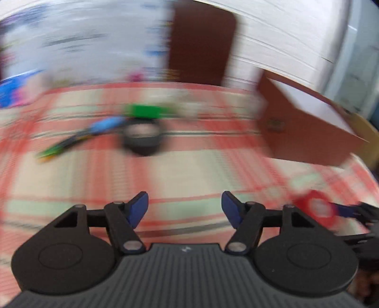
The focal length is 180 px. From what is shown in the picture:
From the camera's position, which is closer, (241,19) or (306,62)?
(241,19)

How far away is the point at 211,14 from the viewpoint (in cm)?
35.8

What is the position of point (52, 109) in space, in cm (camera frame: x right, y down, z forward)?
(-26.8, -8.8, 28.0)

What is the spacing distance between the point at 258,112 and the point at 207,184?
213mm

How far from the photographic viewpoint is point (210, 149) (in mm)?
281

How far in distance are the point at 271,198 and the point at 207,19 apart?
44.6cm

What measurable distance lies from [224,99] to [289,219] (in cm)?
39.5

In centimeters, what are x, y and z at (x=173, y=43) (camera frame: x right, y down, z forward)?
(-3.0, -28.4, 39.7)

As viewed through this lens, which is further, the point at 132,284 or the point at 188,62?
the point at 188,62

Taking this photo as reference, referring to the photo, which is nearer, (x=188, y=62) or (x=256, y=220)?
(x=256, y=220)

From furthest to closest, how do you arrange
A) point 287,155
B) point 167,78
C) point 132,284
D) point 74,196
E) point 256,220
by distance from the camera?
point 167,78 → point 287,155 → point 74,196 → point 256,220 → point 132,284

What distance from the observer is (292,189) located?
0.246 m

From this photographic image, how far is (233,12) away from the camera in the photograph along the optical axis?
368 millimetres

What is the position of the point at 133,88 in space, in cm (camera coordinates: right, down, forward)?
(-12.1, -15.2, 38.5)

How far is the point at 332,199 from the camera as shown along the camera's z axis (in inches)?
9.43

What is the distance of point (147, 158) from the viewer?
241 millimetres

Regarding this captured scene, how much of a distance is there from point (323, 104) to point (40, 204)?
26.57 inches

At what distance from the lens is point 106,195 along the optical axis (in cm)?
18.5

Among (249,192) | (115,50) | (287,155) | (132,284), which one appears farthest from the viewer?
(115,50)

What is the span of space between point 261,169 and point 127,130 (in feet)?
0.718

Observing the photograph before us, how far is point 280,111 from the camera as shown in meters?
0.274

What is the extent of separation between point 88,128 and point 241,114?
1.048 feet

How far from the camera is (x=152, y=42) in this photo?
38.2 cm
